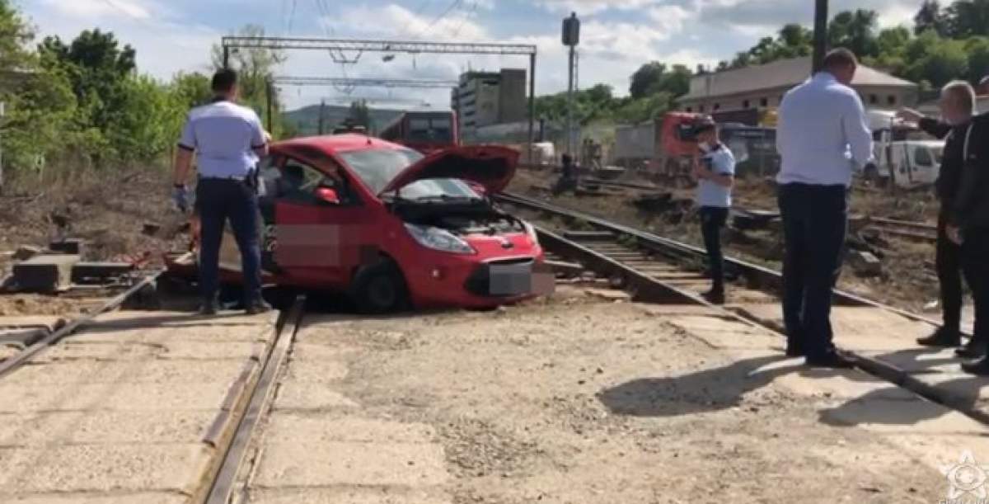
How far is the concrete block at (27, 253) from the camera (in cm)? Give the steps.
Endpoints: (14, 252), (41, 252)
True size ≈ 33.0 cm
Size in the image = 41 - 14 = 27 px
Focal length ≈ 1150 px
Depth = focal length · true size / size in the image = 1150 · 33.0 / 27 = 1405.6 cm
